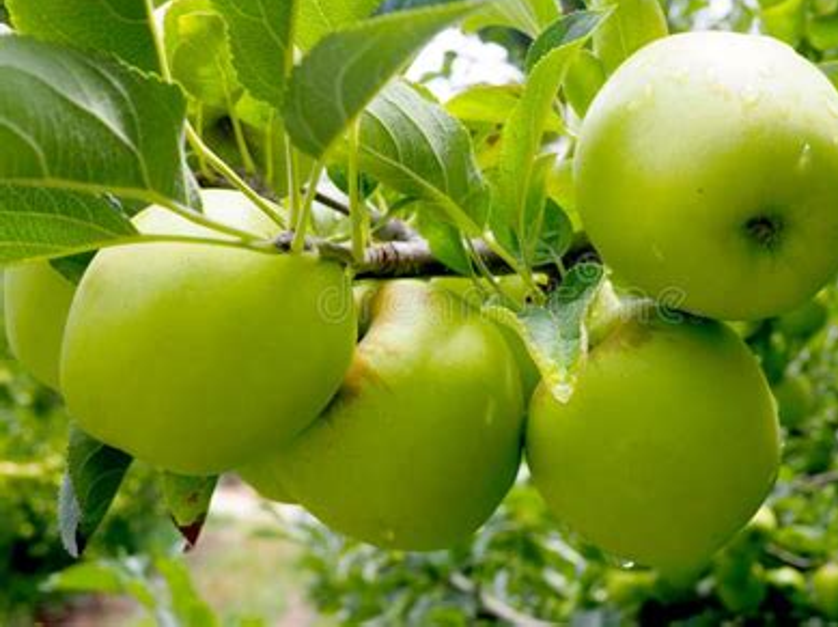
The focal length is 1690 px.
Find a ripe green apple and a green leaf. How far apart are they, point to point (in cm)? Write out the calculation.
Ripe green apple: at (205, 343), depth ≈ 40.5 cm
Green leaf: at (526, 141), depth ≈ 44.5 cm
Gap in the image plane ≈ 9.3 cm
Depth gap = 44.5 - 40.5 = 4.0 cm
Distance = √(gap in the image plane² + depth gap²) = √(9.3² + 4.0²) = 10.1 cm
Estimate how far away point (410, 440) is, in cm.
44.3
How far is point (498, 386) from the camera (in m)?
0.457
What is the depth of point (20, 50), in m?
0.379
